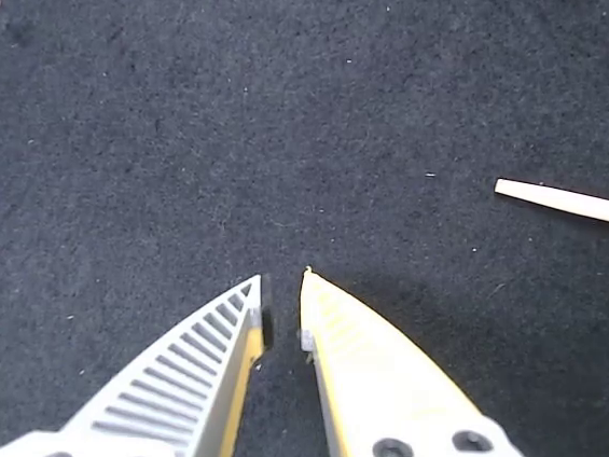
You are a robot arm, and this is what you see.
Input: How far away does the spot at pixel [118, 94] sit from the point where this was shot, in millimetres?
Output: Close to 151 millimetres.
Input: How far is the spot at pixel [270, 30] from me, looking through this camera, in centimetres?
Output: Roughly 15.1 centimetres from the viewpoint.
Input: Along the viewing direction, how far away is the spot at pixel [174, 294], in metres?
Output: The depth is 0.145 metres.
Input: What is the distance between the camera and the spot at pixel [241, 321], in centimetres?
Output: 10.9 centimetres, roughly.
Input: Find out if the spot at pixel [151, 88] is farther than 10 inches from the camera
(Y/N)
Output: N
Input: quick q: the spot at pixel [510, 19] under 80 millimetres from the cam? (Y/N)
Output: N
